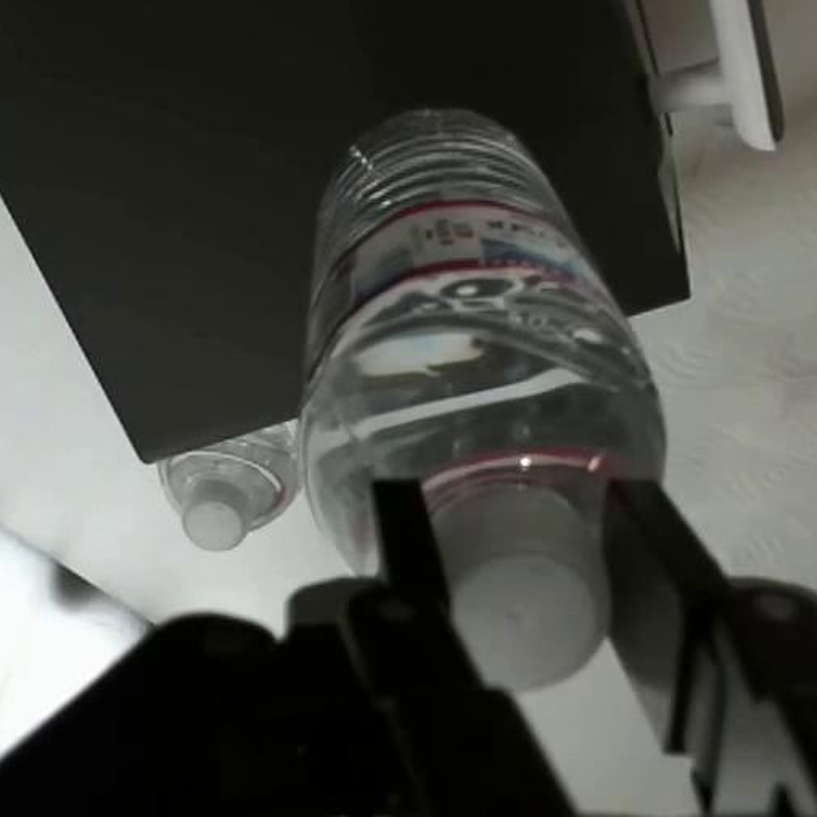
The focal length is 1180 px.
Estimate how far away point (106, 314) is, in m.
0.410
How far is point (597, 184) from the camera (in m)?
0.371
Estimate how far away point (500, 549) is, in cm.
16.0
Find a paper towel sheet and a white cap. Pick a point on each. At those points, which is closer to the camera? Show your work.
Paper towel sheet: pixel (808, 354), depth ≈ 58.6 cm
White cap: pixel (529, 595), depth ≈ 15.9 cm
Comparison: 15.9 < 58.6
Closer: white cap
